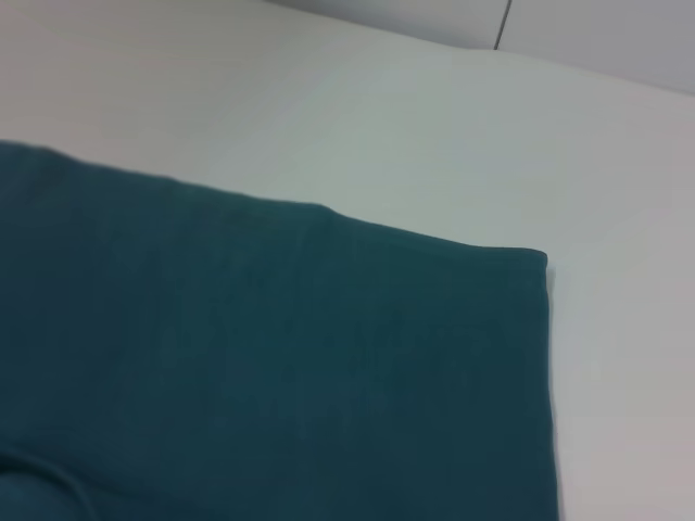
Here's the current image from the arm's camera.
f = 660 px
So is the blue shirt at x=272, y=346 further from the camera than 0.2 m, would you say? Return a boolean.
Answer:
true
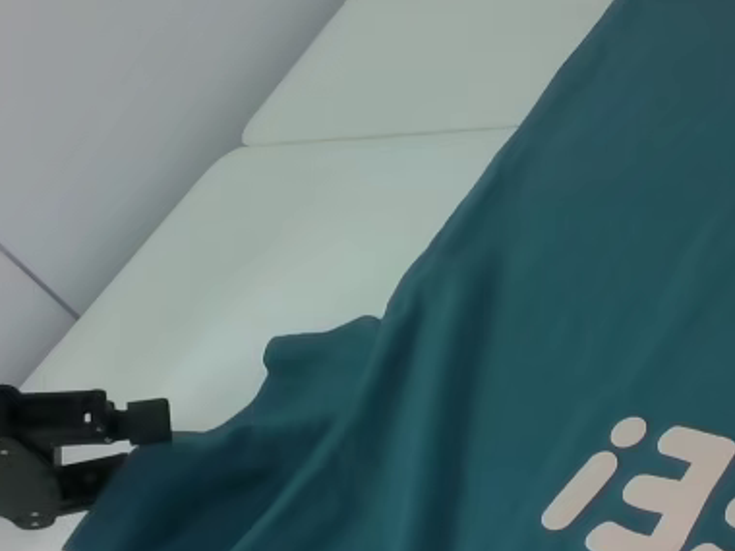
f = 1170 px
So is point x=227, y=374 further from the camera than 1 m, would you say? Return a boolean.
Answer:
false
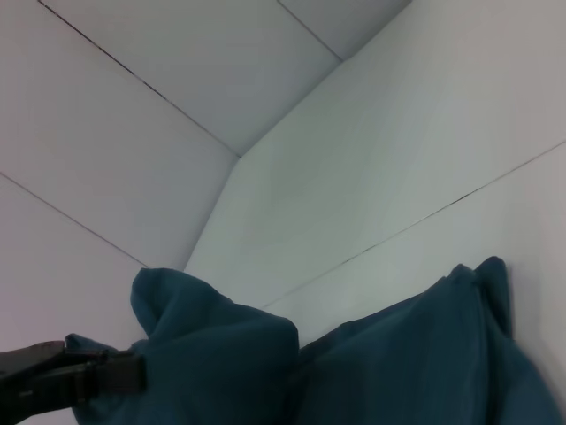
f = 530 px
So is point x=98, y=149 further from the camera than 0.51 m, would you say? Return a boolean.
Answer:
true
